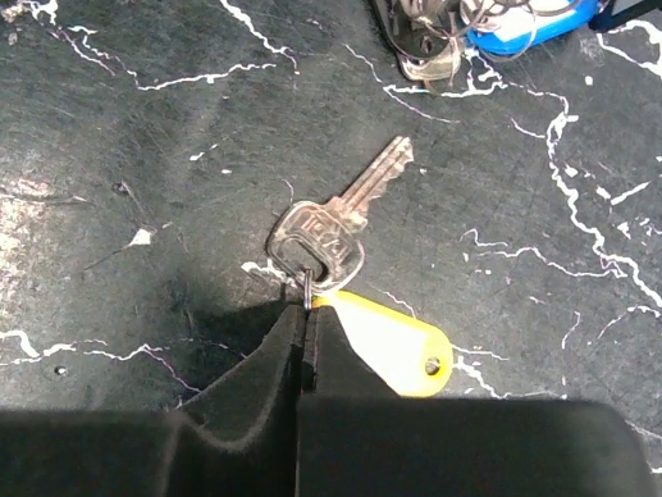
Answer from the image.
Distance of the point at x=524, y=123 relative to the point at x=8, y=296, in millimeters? 155 mm.
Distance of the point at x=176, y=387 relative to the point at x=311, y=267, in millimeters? 48 mm.
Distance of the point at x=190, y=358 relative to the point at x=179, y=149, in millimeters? 55 mm.
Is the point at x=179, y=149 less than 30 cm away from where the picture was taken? Yes.
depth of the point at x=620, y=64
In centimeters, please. 18.9 cm.
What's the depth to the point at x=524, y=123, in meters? 0.177 m.
